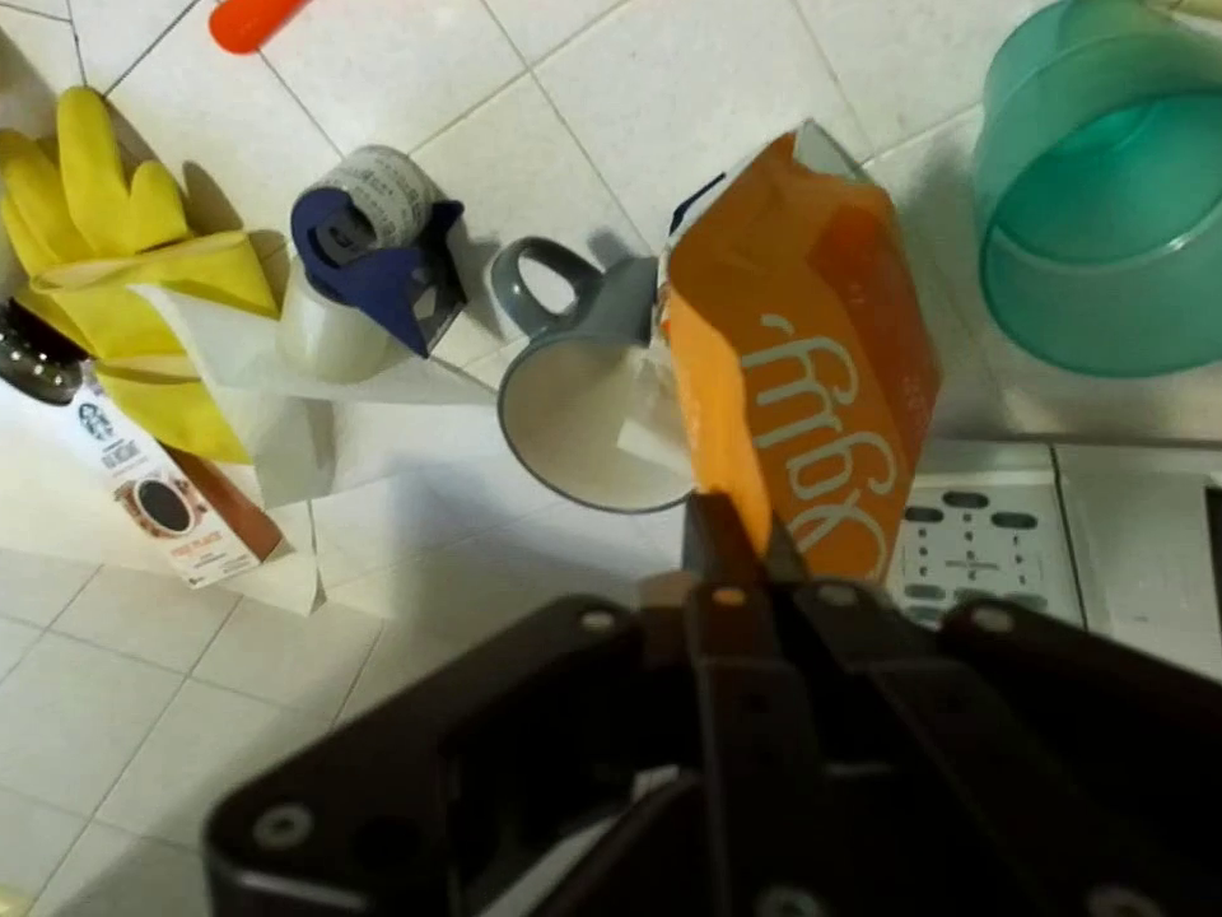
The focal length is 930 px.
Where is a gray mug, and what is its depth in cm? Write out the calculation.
Pixel: (574, 405)
Opposite edges: (564, 248), (604, 510)
Size in the image = sqrt((604 - 564)^2 + (510 - 248)^2) = 265 px
Physical size: about 12.0 cm
Distance from the camera = focal length * physical size / size in the image = 930 * 12.0 / 265 = 42.1 cm
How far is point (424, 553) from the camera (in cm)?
64.6
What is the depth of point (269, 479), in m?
0.545
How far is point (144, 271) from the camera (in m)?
0.485
